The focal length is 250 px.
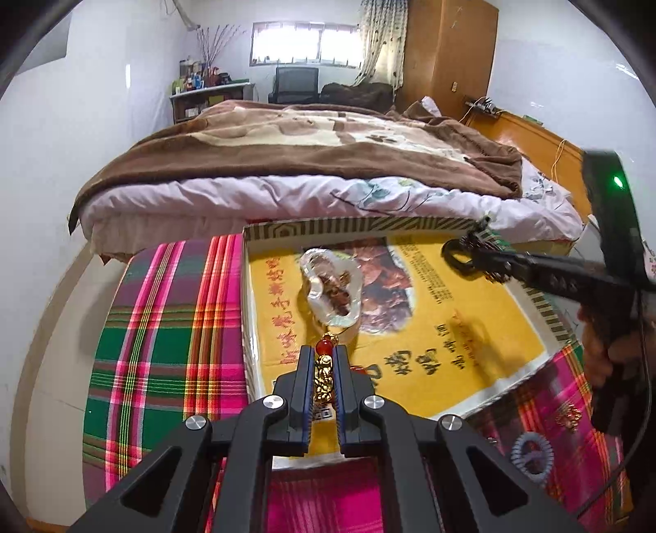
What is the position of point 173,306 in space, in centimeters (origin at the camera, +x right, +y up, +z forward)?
(-15.0, -1.9, 21.7)

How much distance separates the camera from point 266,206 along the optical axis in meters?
0.51

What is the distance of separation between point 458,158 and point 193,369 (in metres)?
1.26

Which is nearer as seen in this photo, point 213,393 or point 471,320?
point 213,393

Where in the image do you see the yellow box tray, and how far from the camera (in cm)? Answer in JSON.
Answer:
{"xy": [459, 361], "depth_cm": 19.7}

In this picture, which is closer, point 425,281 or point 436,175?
point 425,281

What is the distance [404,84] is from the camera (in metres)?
1.81

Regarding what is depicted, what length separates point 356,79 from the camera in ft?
6.16

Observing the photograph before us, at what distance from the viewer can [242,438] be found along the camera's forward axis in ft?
0.19

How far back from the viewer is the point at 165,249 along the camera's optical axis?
27.1 cm

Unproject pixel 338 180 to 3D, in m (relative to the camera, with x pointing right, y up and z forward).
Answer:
(0.030, 0.244, 0.543)

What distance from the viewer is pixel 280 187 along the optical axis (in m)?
0.51

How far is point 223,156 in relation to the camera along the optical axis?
589mm

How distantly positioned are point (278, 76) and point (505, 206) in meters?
2.38

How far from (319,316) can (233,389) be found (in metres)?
0.09

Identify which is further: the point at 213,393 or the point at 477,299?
the point at 477,299

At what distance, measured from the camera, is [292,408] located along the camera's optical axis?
0.251 ft

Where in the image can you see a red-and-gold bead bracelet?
(324, 375)

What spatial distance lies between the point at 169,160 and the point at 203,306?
559mm
